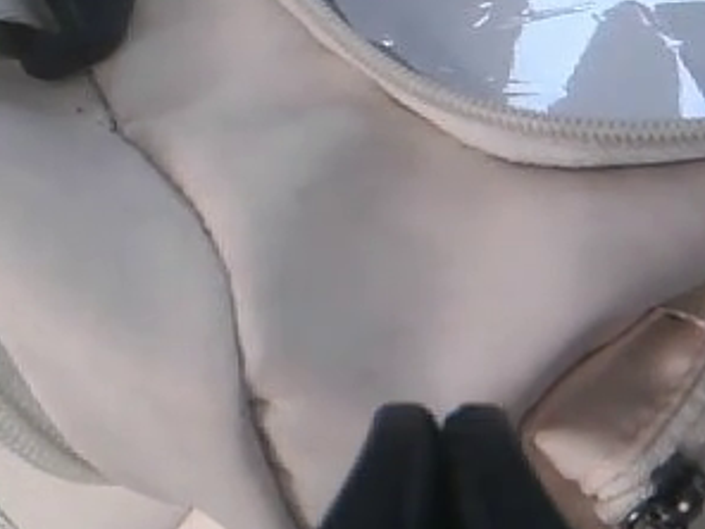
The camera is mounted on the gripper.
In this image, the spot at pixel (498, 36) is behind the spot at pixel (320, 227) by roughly 14.5 cm.
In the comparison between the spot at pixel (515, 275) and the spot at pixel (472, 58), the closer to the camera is the spot at pixel (515, 275).
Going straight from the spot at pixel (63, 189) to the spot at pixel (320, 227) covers 3.9 cm.
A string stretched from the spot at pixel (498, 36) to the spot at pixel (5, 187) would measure 17.7 cm.
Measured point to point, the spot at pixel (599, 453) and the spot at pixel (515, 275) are 3.0 cm apart.
